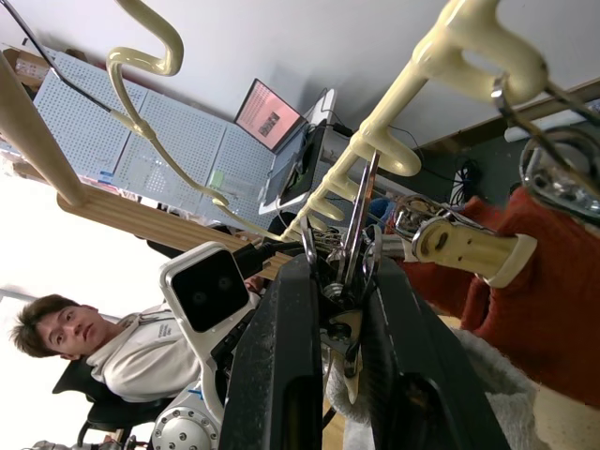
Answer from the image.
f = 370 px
Is point (331, 346) farther from the camera than point (67, 329), or is it the other way around?
A: point (331, 346)
B: point (67, 329)
Answer:
B
How far off is the clip at (345, 246) from point (67, 329)?
A: 4.85 m
B: 2.40 m
C: 1.19 m
Answer:
C
Straight-line distance, point (331, 346) to point (319, 106)?
A: 7.05 m
B: 4.03 m
C: 1.32 m
D: 2.30 m
Answer:
C
Quick check: how far is point (191, 296) from point (272, 137)?
A: 0.39 m
B: 0.75 m
C: 1.45 m
D: 0.20 m
Answer:
C
Which is more close to camera, point (435, 345) or point (319, 106)?
A: point (435, 345)
B: point (319, 106)
Answer:
A
Which is farther out, point (272, 137) or point (362, 324)?
A: point (362, 324)
B: point (272, 137)
Answer:
B
